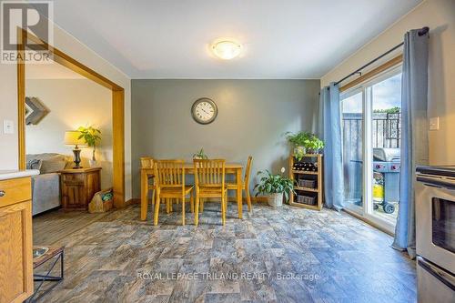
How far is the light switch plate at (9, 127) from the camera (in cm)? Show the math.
Opposite edges: (8, 119), (8, 134)
Actual span ≈ 12.0 cm
Apparent span = 134 − 119 = 15 px
Focal length ≈ 210 px
Distance from the camera = focal length × actual span / apparent span = 210 × 12.0 / 15 = 168.0 cm
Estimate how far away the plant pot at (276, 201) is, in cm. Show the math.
Opposite edges: (267, 200), (283, 200)
Actual span ≈ 27.8 cm
Apparent span = 283 − 267 = 16 px
Distance from the camera = focal length × actual span / apparent span = 210 × 27.8 / 16 = 364.9 cm
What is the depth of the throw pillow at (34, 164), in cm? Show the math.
Opposite edges: (26, 164), (41, 164)
Actual span ≈ 26.1 cm
Apparent span = 41 − 26 = 15 px
Distance from the camera = focal length × actual span / apparent span = 210 × 26.1 / 15 = 365.4 cm
